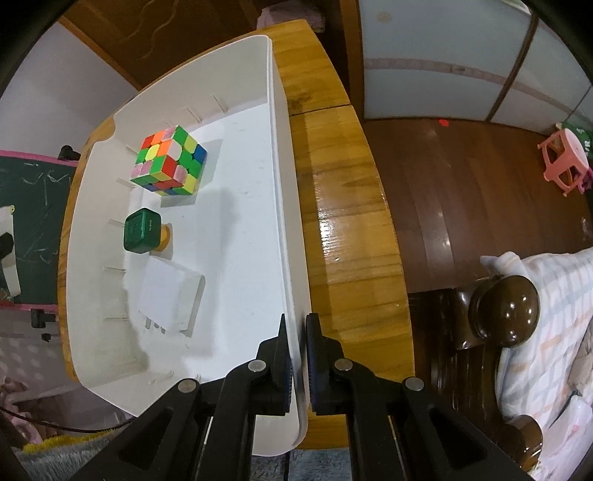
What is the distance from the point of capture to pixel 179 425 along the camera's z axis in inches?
1.86

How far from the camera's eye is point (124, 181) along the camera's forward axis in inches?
8.70

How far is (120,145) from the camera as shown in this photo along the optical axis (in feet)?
0.677

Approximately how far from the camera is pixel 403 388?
6.5 cm

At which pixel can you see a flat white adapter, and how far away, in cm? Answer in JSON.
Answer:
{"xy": [169, 294], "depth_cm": 16.5}

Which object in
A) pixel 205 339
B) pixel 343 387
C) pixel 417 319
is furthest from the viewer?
pixel 417 319

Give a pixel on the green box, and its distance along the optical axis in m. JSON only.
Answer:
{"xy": [141, 231], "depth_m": 0.171}

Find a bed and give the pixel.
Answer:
[549, 315]

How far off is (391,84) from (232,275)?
945mm

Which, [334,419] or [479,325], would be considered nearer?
[334,419]

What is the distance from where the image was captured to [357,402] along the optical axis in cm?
6.1

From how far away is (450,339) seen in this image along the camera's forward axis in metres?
0.331

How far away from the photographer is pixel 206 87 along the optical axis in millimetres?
177

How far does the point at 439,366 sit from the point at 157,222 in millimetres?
583

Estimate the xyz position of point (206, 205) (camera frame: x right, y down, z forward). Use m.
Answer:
(-0.090, -0.054, 0.204)

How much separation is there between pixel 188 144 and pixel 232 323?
7.00 inches

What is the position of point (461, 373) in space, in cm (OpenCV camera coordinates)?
(34.1, 23.6, 34.8)

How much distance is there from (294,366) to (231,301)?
4.30 inches

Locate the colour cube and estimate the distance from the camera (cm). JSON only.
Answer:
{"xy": [169, 165], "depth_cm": 16.8}

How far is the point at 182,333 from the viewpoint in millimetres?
190

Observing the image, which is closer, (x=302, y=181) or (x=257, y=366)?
(x=257, y=366)
